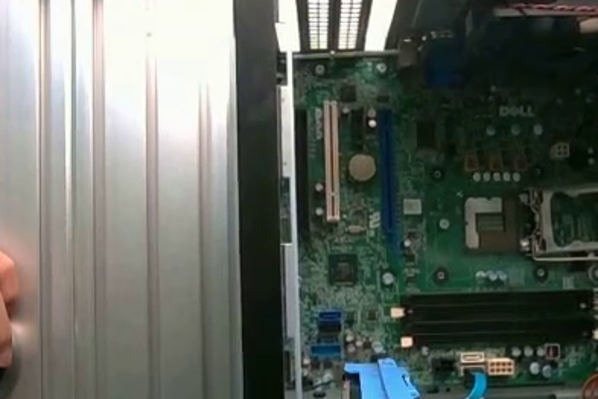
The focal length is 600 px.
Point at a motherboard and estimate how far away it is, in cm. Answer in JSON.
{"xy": [463, 223], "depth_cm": 44.4}
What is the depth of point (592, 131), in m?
0.449
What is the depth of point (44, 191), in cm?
44.8
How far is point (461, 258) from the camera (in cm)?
44.3
